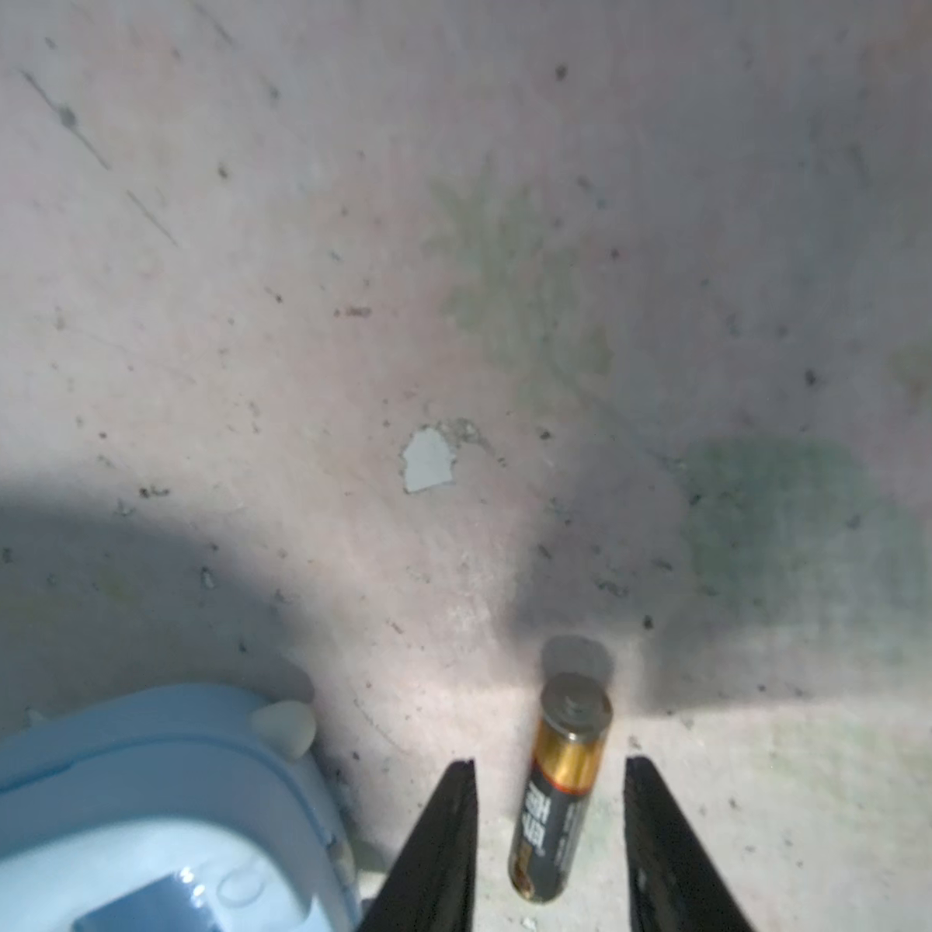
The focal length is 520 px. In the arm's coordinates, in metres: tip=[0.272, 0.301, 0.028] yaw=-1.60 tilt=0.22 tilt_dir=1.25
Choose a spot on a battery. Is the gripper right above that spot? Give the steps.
Battery: pixel (560, 806)
Where the gripper would land: (544, 770)
Error right in the image ≈ 0.003 m
Error up in the image ≈ -0.008 m
Image right, in the arm's axes = (cos(yaw), sin(yaw)) = (cos(-1.60), sin(-1.60)) = (-0.029, -1.000)
Image up, in the arm's axes = (-sin(yaw), cos(yaw)) = (1.000, -0.029)
Move = error right * image right + error up * image up = 0.003 * (-0.029, -1.000) + (-0.008) * (1.000, -0.029) = (-0.008, -0.003) m
Target = tip + move = (0.272, 0.301) + (-0.008, -0.003) = (0.264, 0.298) m
Length of the move = sqrt((-0.008)^2 + (-0.003)^2) = 0.009 m
Lined up (within 0.02 m)? 0.009 < 0.02, so yes
